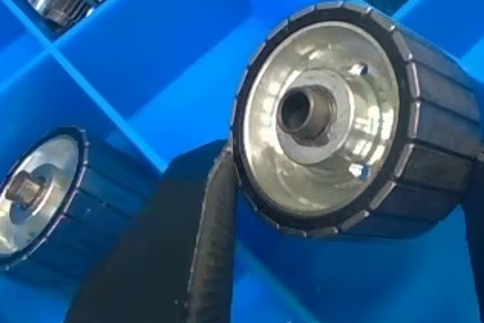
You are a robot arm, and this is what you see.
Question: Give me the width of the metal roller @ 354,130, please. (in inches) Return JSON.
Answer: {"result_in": 1.7}

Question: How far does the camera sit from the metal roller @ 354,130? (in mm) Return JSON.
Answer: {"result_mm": 91}

